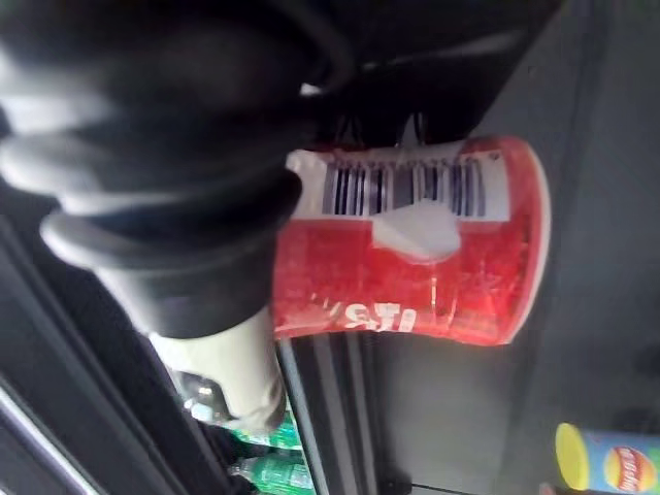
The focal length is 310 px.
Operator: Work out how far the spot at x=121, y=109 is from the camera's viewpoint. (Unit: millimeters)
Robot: 43 millimeters
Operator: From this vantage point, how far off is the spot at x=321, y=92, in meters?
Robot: 0.079 meters
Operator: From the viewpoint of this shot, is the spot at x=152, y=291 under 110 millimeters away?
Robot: Yes
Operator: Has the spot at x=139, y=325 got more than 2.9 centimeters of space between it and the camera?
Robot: Yes
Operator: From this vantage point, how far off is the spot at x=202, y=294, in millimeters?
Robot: 65 millimeters
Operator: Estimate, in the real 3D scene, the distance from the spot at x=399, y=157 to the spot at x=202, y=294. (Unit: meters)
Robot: 0.061 meters
